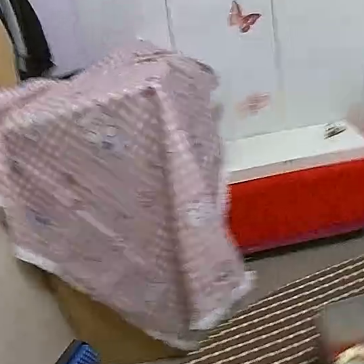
Query: What's the z-distance of the point at 33,300 from the camera? Answer in metres.
Result: around 1.029 metres
Query: Estimate the camera's range to the point at 305,345. Answer in metres.
Result: around 0.352 metres
Query: Under 0.8 metres from the camera, the point at 190,332?
Result: no
Query: Say the depth of the point at 232,187. Answer in metres.
Result: around 1.441 metres
Query: So how far away from us is the point at 94,313 in this picture? Answer in metres.
Result: around 1.161 metres
Query: Would you say the point at 83,84 is behind the point at 192,110, depth-wise, from the camera's view?
Result: no
